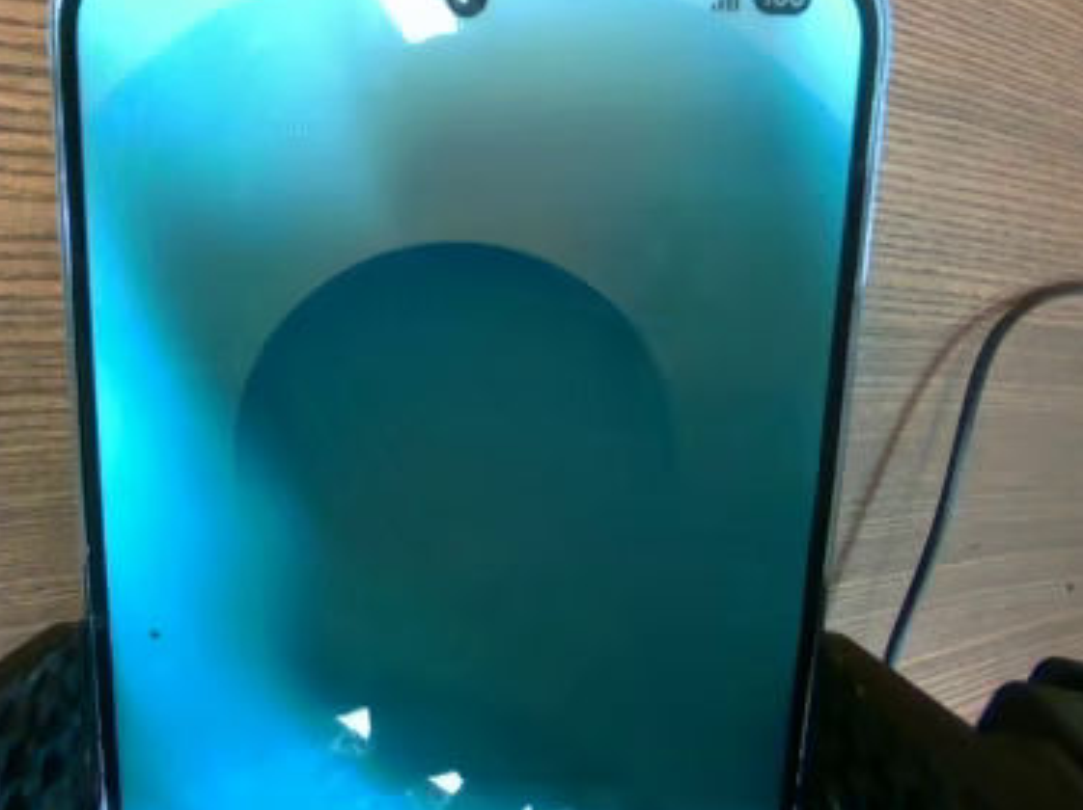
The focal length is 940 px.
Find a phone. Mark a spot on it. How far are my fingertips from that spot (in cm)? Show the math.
Where the fingertips would meet: pixel (441, 679), depth ≈ 9.5 cm
Phone: pixel (464, 154), depth ≈ 7.6 cm
Ahead = object depth - fingertip depth = 7.6 - 9.5 = -1.9 cm
Right of the fingertips ≈ 0.2 cm
Down from the fingertips ≈ -4.9 cm
Straight-line distance = sqrt(ahead^2 + right^2 + down^2) = sqrt((-1.9)^2 + 0.2^2 + (-4.9)^2) = 5.3 cm
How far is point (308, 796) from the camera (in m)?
0.090
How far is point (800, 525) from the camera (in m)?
0.084
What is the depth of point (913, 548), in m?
0.287
